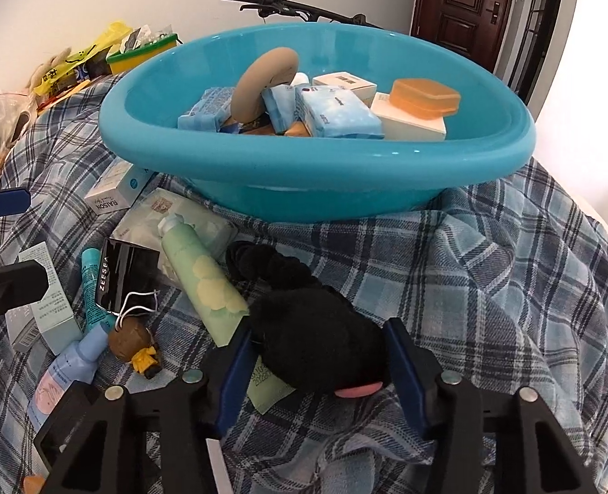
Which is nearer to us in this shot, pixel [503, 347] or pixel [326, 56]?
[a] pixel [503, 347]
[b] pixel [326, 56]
a
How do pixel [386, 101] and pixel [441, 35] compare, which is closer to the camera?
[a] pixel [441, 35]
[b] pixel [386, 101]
b
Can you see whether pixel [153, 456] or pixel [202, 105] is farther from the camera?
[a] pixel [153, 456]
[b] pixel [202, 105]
b
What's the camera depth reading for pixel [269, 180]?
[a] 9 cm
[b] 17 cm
a
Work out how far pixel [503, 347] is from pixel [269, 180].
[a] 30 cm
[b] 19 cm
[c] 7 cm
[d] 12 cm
d
